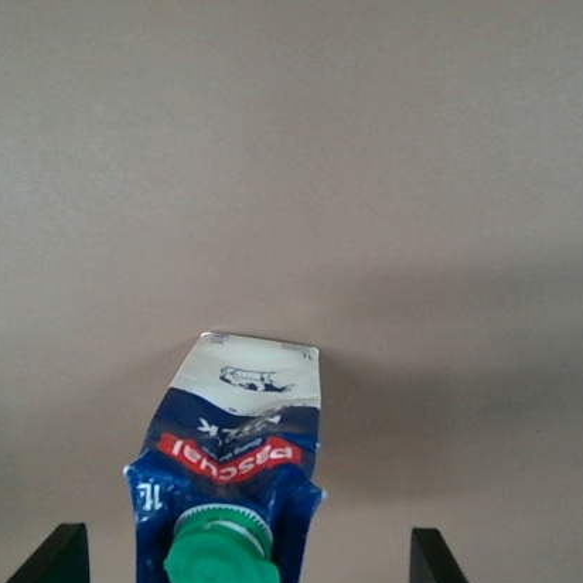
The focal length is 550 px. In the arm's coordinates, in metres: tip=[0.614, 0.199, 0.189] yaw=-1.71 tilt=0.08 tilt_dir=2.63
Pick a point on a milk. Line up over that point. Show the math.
Milk: at (224, 481)
Going straight down, the gripper lands at: (254, 541)
Offset right in the picture ≈ -0.012 m
Offset up in the picture ≈ 0.010 m
Picture right, in the arm's axes = (cos(yaw), sin(yaw)) = (cos(-1.71), sin(-1.71)) = (-0.139, -0.990)
Picture up, in the arm's axes = (-sin(yaw), cos(yaw)) = (0.990, -0.139)
Move = offset right × picture right + offset up × picture up = -0.012 × (-0.139, -0.990) + 0.010 × (0.990, -0.139) = (0.012, 0.010) m
Target = tip + move = (0.614, 0.199) + (0.012, 0.010) = (0.626, 0.209) m
Length of the move = √(0.012² + 0.010²) = 0.016 m
Lined up before moving (within 0.02 m)? 0.016 < 0.02, so yes
